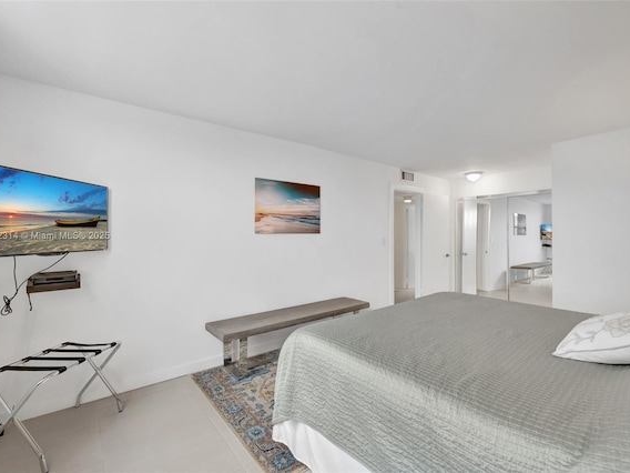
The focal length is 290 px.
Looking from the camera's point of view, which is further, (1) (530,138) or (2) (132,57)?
(1) (530,138)

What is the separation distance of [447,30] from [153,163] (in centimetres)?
247

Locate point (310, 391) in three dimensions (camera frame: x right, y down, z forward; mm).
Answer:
(-23, 826, 1538)

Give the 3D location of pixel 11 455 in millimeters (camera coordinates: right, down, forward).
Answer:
(-1820, 1318, 1785)

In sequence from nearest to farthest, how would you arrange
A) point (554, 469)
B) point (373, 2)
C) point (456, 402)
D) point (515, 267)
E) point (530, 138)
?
point (554, 469)
point (456, 402)
point (373, 2)
point (530, 138)
point (515, 267)

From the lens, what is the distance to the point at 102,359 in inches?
95.0

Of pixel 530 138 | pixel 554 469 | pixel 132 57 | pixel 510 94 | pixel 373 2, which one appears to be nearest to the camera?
pixel 554 469

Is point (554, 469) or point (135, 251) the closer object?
point (554, 469)

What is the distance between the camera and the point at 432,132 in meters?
3.11

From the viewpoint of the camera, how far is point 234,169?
307 centimetres

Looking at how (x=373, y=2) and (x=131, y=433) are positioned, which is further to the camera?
(x=131, y=433)

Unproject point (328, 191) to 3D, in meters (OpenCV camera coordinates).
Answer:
(0.19, -0.60, 3.87)

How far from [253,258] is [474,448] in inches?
103

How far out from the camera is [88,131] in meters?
2.35

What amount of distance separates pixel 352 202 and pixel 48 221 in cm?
320

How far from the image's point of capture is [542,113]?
2606 millimetres

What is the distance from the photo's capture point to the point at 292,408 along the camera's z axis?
1.62 metres

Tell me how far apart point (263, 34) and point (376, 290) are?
11.9 ft

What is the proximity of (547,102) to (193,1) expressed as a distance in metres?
2.75

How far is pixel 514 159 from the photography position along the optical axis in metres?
4.05

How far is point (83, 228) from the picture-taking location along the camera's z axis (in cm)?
218

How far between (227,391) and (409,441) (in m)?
1.81

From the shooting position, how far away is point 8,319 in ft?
6.82
